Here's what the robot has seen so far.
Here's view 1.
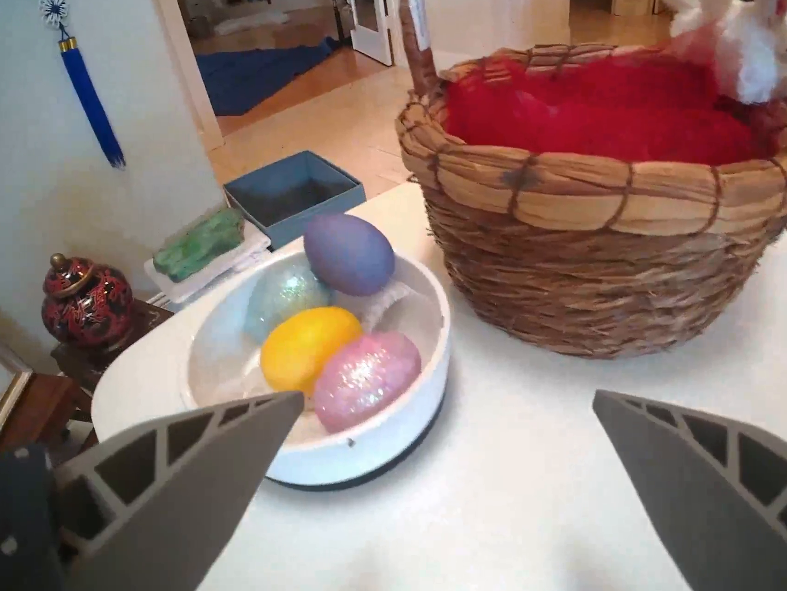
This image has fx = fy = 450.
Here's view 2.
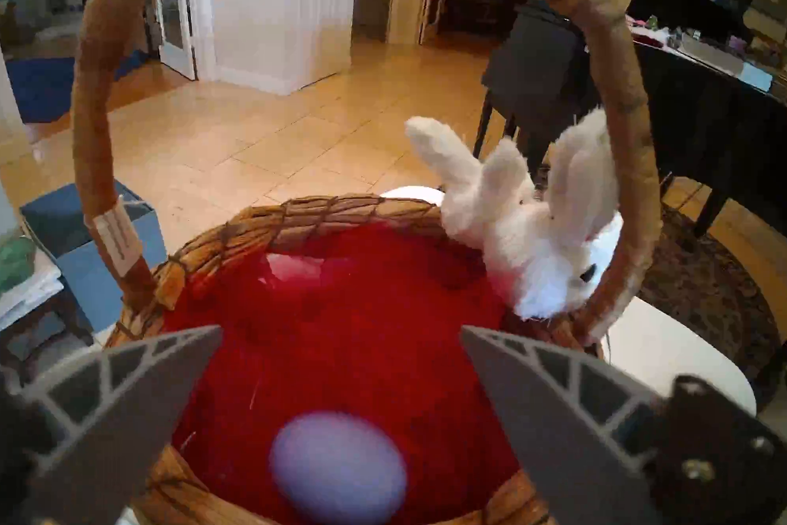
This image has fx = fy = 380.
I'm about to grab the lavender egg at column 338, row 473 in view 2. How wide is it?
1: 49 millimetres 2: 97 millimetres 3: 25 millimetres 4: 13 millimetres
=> 1: 49 millimetres
